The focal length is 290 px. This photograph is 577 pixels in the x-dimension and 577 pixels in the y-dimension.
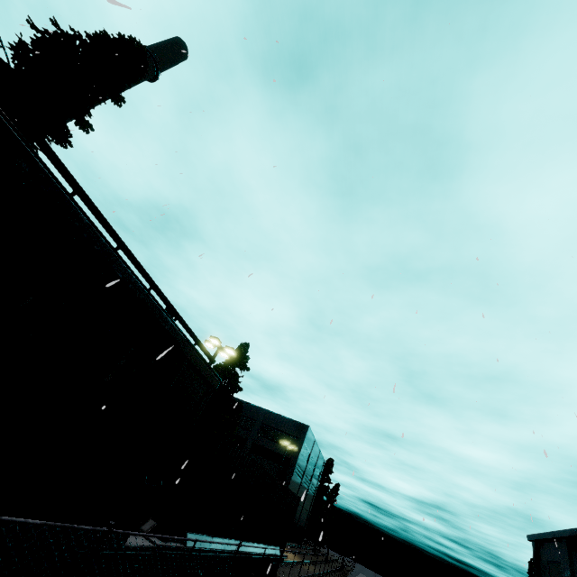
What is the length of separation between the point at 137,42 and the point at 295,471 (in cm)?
5131

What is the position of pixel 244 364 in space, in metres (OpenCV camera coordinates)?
(-4.43, 7.71, 29.20)

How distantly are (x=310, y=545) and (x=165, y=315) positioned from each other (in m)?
88.3

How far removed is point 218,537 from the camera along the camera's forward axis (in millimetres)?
9094

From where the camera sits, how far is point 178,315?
6176 mm

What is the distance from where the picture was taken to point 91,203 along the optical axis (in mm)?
4219

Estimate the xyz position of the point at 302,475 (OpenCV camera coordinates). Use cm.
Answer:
(242, 3244, 5003)

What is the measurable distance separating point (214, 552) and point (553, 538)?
57.3 m

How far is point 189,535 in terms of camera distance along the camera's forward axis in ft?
25.2

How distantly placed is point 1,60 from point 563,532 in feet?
223

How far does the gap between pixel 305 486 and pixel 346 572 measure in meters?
13.1

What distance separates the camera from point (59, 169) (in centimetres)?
381

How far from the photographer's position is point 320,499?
75125mm

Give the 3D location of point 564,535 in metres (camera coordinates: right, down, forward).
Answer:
(36.04, 32.28, 37.62)

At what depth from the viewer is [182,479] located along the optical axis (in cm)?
769

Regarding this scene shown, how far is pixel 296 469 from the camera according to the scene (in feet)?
150

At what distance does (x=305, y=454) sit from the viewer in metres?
49.8
